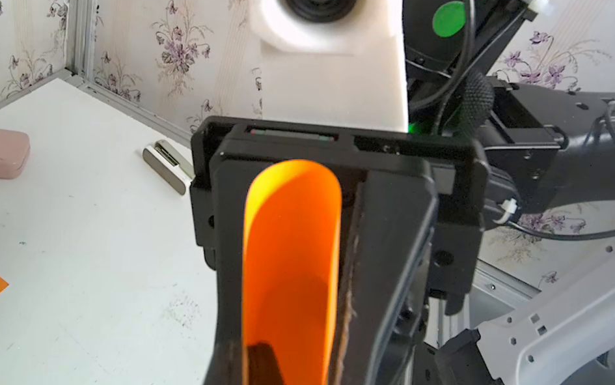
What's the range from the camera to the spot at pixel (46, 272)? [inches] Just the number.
20.6
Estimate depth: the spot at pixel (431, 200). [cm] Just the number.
13.0
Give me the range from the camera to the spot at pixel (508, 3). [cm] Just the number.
19.2
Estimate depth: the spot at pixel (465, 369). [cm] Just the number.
52.3
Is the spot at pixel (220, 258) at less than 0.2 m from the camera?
yes
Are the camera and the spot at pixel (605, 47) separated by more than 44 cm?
yes
